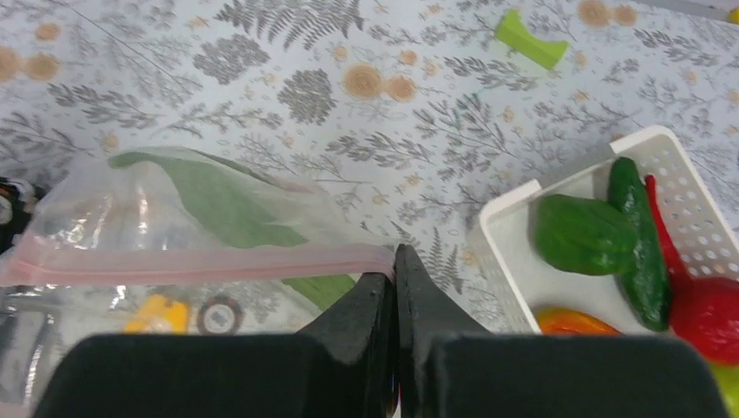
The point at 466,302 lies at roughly 442 millimetres from the camera.
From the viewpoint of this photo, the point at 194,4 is 488 millimetres away.
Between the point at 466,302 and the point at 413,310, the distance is 370 millimetres.
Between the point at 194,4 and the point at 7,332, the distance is 356 millimetres.
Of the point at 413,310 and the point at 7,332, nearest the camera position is the point at 413,310.
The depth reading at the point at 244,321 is 428 millimetres.
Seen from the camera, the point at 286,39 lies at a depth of 486 millimetres.
